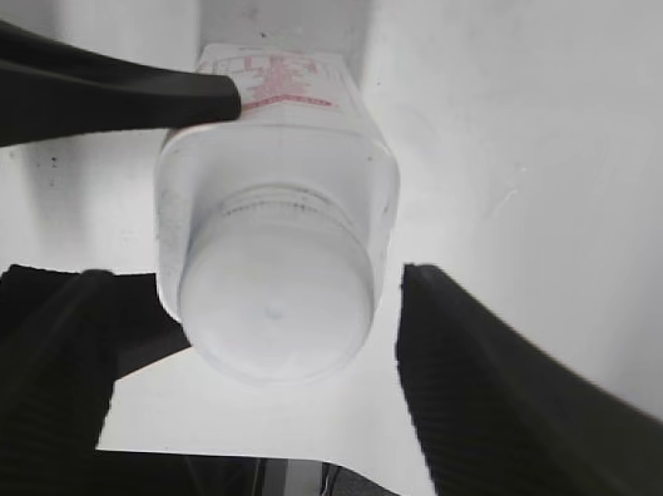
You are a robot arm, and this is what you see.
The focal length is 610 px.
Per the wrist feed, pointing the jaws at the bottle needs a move up.
